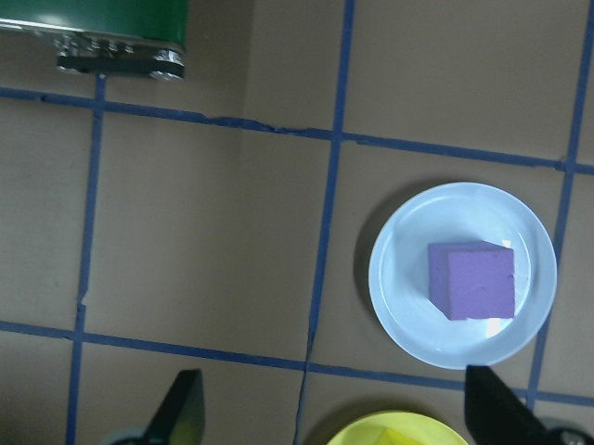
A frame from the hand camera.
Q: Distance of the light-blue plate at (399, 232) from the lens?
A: around 44.2 centimetres
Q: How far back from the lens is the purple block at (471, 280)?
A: around 38.3 centimetres
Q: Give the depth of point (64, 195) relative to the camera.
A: around 45.1 centimetres
